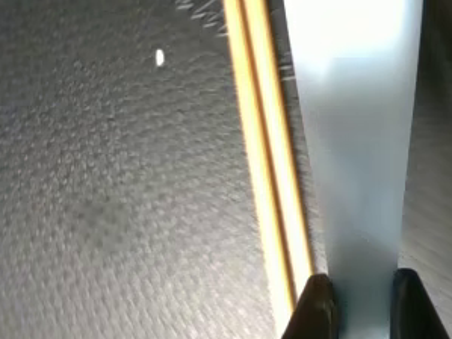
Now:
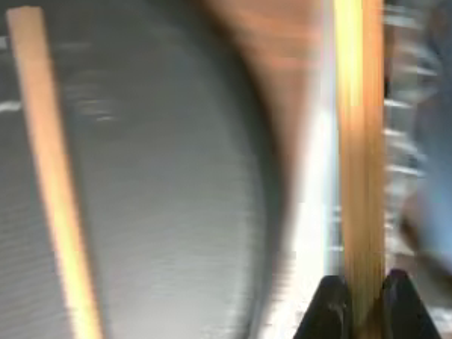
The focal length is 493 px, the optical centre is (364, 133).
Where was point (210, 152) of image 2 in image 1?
[418, 125]
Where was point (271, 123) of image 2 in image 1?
out of view
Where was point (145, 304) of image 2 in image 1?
hidden
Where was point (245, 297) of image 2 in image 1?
out of view
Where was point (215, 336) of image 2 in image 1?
out of view
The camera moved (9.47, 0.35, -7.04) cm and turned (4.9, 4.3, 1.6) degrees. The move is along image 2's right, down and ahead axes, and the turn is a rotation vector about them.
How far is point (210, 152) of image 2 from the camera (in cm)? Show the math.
Same point in image 1: (418, 125)
Lens distortion: small
Corrected for the turn = (418, 125) rotated by (-4.9, -4.3, -1.6) degrees = (381, 166)
Disparity in x = 381 − 210 = 171 px
Pixels from centre = 381 − 364 = 17 px
Depth = (focal length × move right − pixels from centre × move ahead) / disparity = (493 × 9.47 − 17 × (-7.04)) / 171 = (4668.71 − (-119.68)) / 171 = 4788.39 / 171 = 28.0 cm
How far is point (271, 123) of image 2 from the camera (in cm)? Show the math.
Same point in image 1: out of view, so can't triangulate
Depth by eye ≈ 28.2 cm
